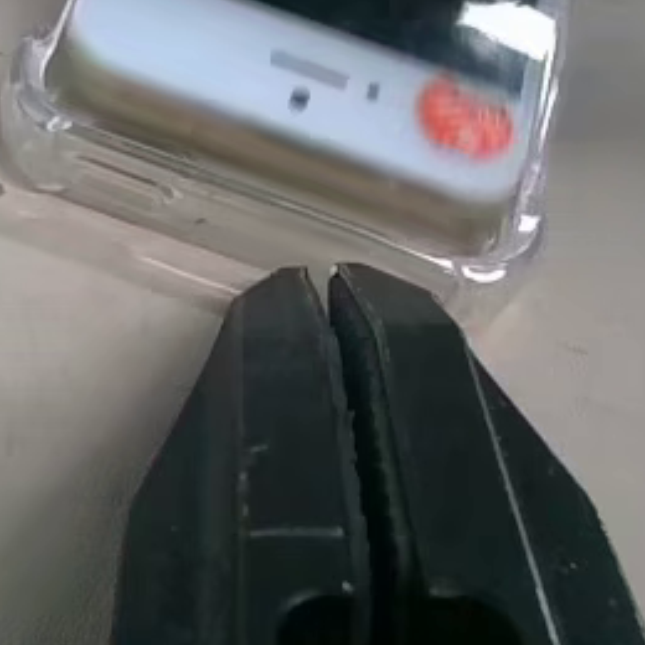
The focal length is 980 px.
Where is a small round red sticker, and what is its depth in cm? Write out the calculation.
Location: (465, 122)
Edges: (418, 99), (509, 145)
Size in the image = sqrt((509 - 418)**2 + (145 - 99)**2) = 102 px
Physical size ~ 1.1 cm
Distance = focal length * physical size / size in the image = 980 * 1.1 / 102 = 10.6 cm
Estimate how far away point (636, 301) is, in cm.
11.7
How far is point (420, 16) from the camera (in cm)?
11.5
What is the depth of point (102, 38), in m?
0.103
